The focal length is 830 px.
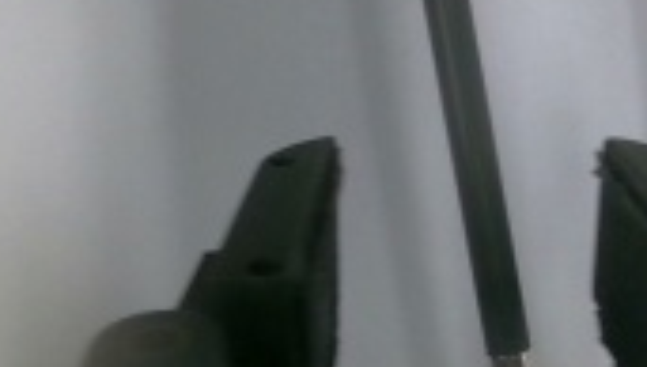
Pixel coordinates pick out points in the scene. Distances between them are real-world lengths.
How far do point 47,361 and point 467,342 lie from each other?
0.279ft

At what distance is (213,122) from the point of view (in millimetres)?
169

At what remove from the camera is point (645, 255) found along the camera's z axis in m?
0.080

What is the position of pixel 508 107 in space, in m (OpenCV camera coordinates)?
(0.036, -0.015, 0.157)

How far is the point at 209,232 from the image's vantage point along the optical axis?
0.549 ft

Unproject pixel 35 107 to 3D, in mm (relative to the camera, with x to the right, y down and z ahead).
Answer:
(-59, -16, 177)

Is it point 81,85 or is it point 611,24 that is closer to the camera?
point 611,24

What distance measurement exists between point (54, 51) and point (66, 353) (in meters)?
0.062

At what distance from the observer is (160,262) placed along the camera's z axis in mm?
169

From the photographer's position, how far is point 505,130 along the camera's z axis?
0.515ft

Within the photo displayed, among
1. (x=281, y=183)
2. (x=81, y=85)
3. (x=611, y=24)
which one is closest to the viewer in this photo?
(x=281, y=183)

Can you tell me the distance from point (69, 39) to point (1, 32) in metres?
0.015

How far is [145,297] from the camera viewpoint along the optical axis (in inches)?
6.69

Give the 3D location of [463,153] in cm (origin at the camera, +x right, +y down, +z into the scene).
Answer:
(1.8, -0.4, 10.5)

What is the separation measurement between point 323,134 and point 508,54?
0.040 meters

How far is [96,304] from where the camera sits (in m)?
0.172

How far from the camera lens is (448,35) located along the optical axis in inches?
4.12

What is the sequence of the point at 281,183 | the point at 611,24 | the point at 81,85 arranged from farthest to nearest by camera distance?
the point at 81,85, the point at 611,24, the point at 281,183

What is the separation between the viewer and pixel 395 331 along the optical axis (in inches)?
6.27

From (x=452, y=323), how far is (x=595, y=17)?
65 millimetres

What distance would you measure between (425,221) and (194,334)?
0.302ft

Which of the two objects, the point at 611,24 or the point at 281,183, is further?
the point at 611,24
